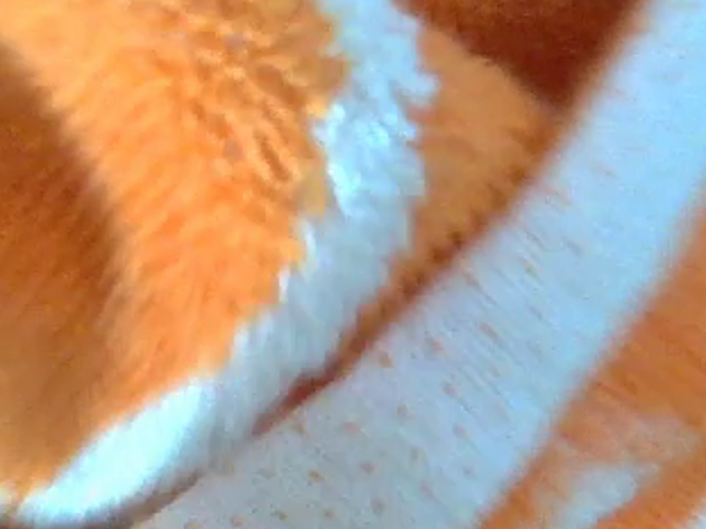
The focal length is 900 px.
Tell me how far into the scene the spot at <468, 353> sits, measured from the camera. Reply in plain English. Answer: I'd say 8.8 centimeters.
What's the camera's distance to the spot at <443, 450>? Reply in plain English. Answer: Close to 8.6 centimeters.
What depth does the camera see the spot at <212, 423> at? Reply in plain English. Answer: 8.5 centimeters from the camera.
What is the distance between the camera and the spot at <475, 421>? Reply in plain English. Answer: I'd say 8.7 centimeters.
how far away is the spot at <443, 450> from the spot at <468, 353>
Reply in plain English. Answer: Around 1.0 centimeters, point to point.
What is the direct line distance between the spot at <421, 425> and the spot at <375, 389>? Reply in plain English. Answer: Somewhere around 0.6 centimeters.
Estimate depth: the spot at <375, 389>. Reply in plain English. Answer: Depth: 8.6 centimeters.
